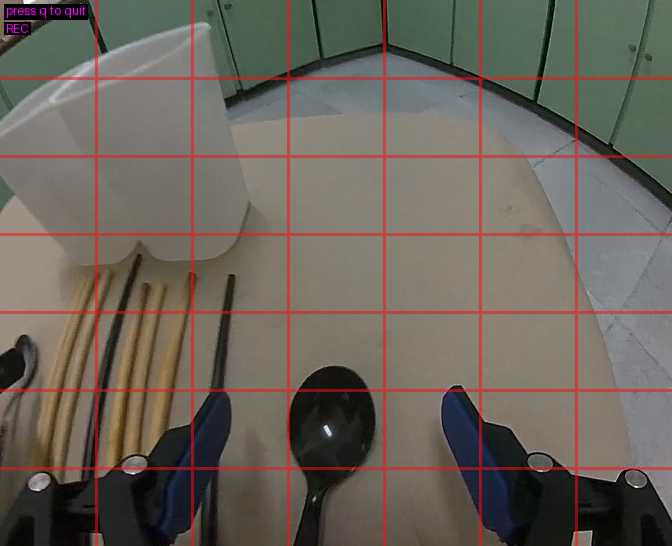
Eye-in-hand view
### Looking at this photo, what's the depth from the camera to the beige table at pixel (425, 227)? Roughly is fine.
207 millimetres

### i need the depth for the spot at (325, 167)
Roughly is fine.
251 millimetres

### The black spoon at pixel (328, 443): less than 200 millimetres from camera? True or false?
true

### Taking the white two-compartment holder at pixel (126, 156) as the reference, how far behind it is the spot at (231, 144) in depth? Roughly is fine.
54 millimetres

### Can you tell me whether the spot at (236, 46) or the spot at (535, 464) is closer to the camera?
the spot at (535, 464)

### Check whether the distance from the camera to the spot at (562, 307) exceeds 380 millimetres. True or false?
false

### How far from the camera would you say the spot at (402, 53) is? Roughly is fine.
1696 millimetres

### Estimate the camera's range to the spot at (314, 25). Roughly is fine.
1441 millimetres

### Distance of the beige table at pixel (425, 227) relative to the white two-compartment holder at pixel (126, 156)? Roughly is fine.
164 millimetres

